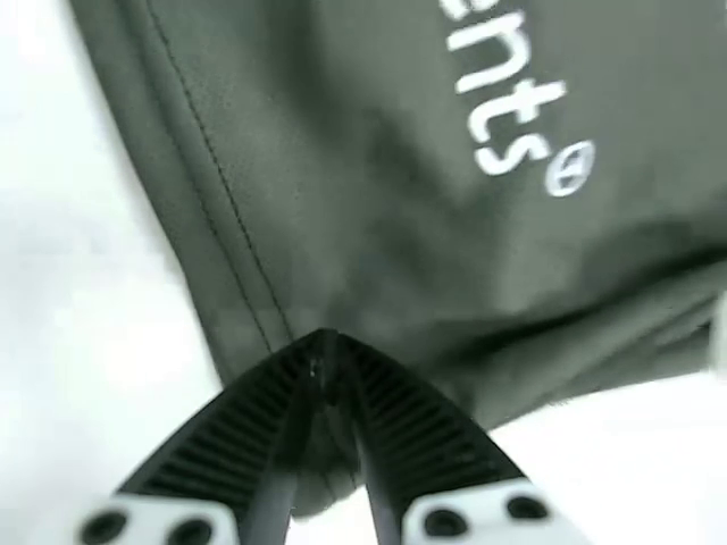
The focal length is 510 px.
Which is further into the scene, pixel (x=386, y=489) or the dark green shirt seen at (x=376, y=228)?
[1] the dark green shirt seen at (x=376, y=228) [2] pixel (x=386, y=489)

1

Tell me the distance between the camera and pixel (x=225, y=462).
[1] 0.04m [2] 0.19m [3] 0.09m [4] 0.41m

3

Depth of pixel (x=414, y=154) from the viewer?
[1] 0.04m [2] 0.06m [3] 0.11m [4] 0.08m

3

